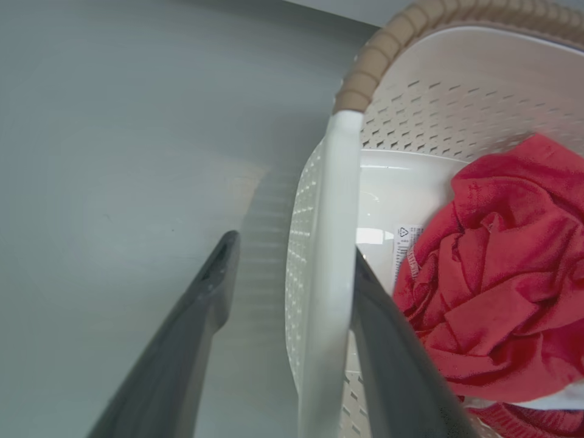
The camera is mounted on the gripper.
Question: Compute the depth of the point at (33, 162) in camera coordinates. [cm]
Answer: About 18.9 cm.

Question: Compute the depth of the point at (88, 149) in camera coordinates. [cm]
Answer: About 19.9 cm.

Question: Compute the depth of the point at (100, 70) in camera coordinates. [cm]
Answer: About 20.4 cm.

Question: Compute the depth of the point at (446, 250) in camera coordinates. [cm]
Answer: About 22.0 cm.

Question: Compute the depth of the point at (207, 79) in camera coordinates. [cm]
Answer: About 22.6 cm.

Question: Compute the depth of the point at (427, 317) in camera coordinates. [cm]
Answer: About 20.7 cm.

Question: What's the distance to the point at (569, 309) from the camera position, in cm?
Answer: About 17.1 cm.

Question: How far would I have to move to get from the point at (33, 162) to the point at (446, 250) in a straight line, in cm?
Answer: About 29.6 cm.

